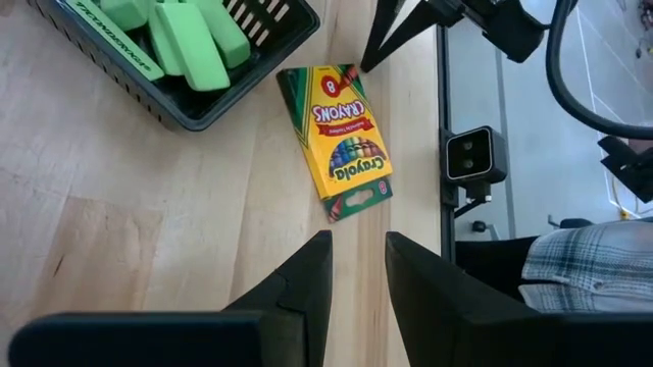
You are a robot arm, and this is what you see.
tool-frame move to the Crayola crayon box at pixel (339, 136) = 0.3 centimetres to the left, 0.6 centimetres up, 14.9 centimetres forward
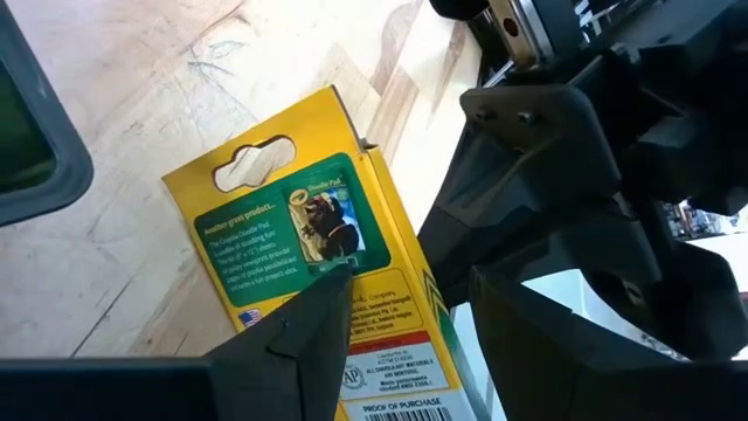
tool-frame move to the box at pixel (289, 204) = 3.6 centimetres to the left, 2.0 centimetres up, 1.0 centimetres forward
